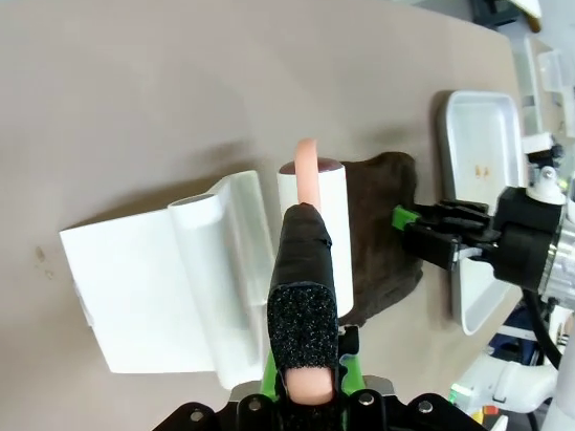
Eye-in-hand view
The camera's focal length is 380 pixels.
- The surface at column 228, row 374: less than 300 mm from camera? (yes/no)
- Yes.
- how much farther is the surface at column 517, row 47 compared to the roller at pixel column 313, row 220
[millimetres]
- 2474 mm.
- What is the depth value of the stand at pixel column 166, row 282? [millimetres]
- 199 mm.
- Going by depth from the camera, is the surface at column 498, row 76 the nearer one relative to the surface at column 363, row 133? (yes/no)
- No.
